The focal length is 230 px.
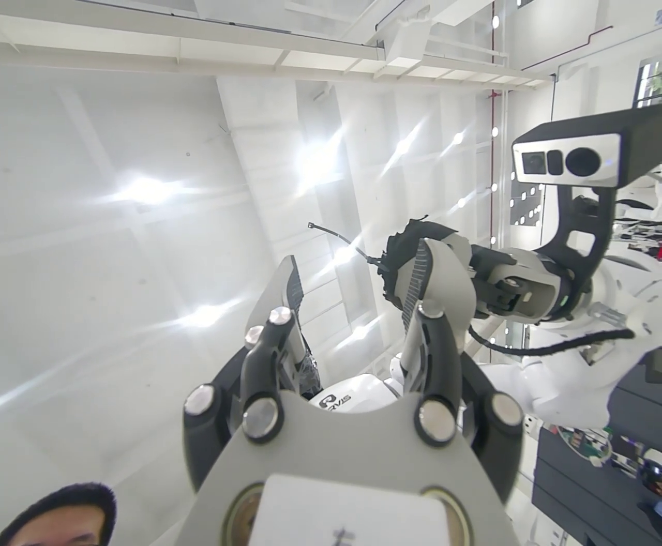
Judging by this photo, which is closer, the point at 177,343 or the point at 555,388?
the point at 555,388

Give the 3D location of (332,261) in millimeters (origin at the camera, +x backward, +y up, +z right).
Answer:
(-3277, -93, -255)

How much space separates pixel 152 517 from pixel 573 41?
8639 mm

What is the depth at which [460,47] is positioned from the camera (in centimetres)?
350.9

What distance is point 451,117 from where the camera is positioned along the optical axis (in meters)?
4.26

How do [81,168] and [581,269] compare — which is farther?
[81,168]

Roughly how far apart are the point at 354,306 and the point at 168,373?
2508mm

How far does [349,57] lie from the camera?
6.929 ft

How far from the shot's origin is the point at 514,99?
15.505ft

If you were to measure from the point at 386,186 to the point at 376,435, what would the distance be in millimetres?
3802

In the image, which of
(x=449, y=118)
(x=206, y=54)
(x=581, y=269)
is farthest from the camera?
(x=449, y=118)

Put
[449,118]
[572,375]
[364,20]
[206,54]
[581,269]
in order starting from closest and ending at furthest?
[581,269]
[572,375]
[206,54]
[364,20]
[449,118]

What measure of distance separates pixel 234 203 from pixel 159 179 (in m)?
0.62

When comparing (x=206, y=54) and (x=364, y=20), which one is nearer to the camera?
(x=206, y=54)

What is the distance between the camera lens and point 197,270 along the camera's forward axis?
2.33m

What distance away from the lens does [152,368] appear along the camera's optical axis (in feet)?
7.40

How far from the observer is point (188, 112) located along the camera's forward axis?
215.5 cm

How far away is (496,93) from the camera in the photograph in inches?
182.76

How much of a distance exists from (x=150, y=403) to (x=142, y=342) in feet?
2.27

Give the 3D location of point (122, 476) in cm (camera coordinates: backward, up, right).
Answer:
(-220.7, -214.4, -220.5)

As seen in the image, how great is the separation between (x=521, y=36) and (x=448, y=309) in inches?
259.24

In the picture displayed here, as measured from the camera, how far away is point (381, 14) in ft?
6.92

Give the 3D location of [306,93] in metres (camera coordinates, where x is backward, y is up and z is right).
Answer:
(-2.791, 1.961, -0.540)
